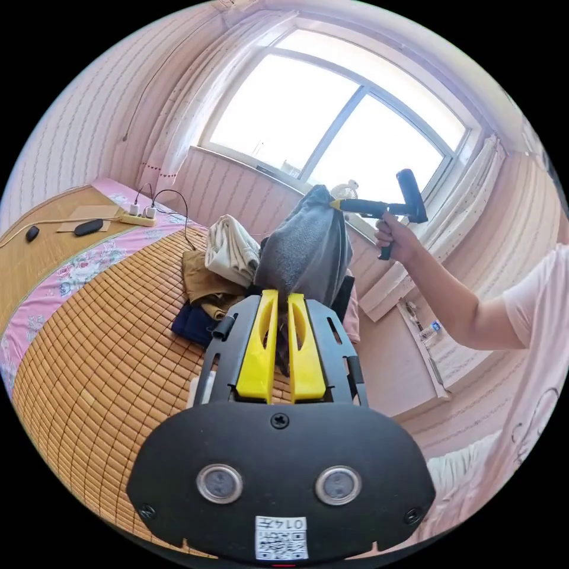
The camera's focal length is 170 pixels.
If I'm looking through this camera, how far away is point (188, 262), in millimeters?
540 mm.

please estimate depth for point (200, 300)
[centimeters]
52.0 cm.

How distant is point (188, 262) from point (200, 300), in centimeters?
15.0 cm.

